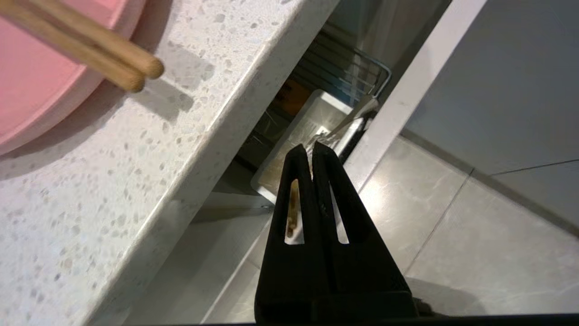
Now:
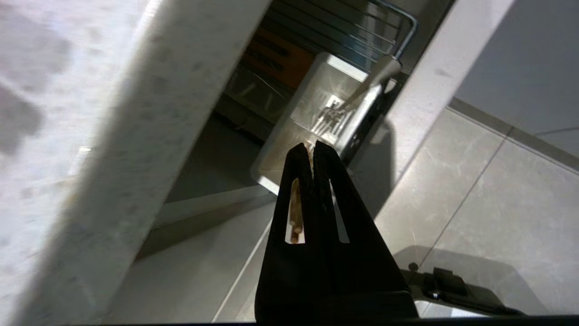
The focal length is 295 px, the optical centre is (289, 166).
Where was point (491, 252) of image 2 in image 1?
[456, 282]
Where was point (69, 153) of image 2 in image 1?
[208, 121]
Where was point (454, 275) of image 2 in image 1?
[424, 303]
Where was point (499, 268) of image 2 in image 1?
[464, 297]
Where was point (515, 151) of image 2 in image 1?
[476, 189]
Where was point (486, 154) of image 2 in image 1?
[451, 191]
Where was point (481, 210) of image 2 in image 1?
[448, 242]
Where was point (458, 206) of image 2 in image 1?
[427, 237]
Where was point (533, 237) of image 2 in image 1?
[492, 268]
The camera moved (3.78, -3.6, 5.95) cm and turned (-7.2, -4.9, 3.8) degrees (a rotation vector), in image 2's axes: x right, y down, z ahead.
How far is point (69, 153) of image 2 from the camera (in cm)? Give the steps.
In image 1: (208, 121)
Lens distortion: small
With the camera's turn undone = (208, 121) rotated by (7.2, 4.9, -3.8) degrees = (229, 88)
Disparity in x = 229 − 69 = 160 px
Pixels from centre = 229 − 289 = -60 px
Depth = (focal length × move right − pixels from centre × move ahead) ÷ disparity = (295 × 3.78 − (-60) × 5.95) ÷ 160 = (1115.1 − (-357)) ÷ 160 = 1472.1 ÷ 160 = 9.2 cm
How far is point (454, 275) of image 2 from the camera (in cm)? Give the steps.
In image 1: (424, 303)
Lens distortion: small
With the camera's turn undone = (424, 303) rotated by (7.2, 4.9, -3.8) degrees = (456, 255)
Disparity in y = 255 − 275 = -20 px
Pixels from centre = 255 − 166 = 89 px
Depth = (focal length × move down − pixels from centre × move ahead) ÷ disparity = (295 × (-3.6) − 89 × 5.95) ÷ (-20) = (-1062 − 529.55) ÷ (-20) = -1591.55 ÷ (-20) = 79.6 cm
